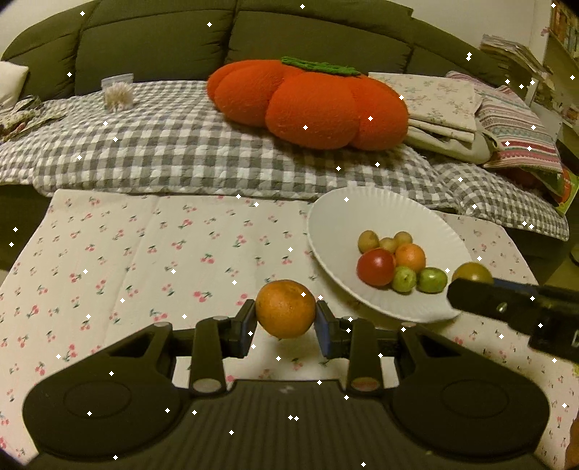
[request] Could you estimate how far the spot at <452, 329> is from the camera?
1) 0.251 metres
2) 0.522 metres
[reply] 1
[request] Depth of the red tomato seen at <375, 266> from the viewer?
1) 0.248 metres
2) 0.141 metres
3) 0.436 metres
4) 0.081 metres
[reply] 1
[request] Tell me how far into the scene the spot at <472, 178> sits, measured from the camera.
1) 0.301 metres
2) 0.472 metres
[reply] 2
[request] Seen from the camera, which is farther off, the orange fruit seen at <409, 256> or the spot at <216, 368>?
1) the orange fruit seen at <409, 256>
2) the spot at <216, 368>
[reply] 1
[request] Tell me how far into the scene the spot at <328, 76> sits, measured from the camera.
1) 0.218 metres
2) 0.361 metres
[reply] 2
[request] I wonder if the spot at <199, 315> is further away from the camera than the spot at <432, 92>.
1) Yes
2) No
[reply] 2
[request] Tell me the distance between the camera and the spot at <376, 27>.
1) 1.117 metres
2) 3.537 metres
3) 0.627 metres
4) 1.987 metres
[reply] 3
